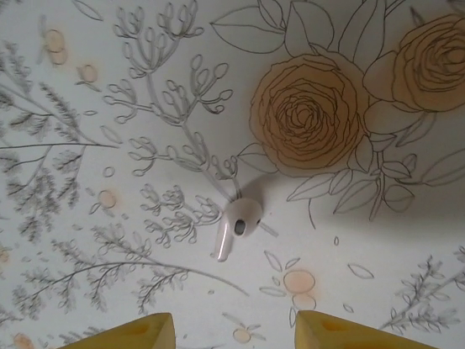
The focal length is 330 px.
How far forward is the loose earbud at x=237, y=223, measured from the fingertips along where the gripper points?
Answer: Approximately 0.039 metres
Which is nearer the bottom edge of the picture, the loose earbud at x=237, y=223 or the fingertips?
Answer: The fingertips
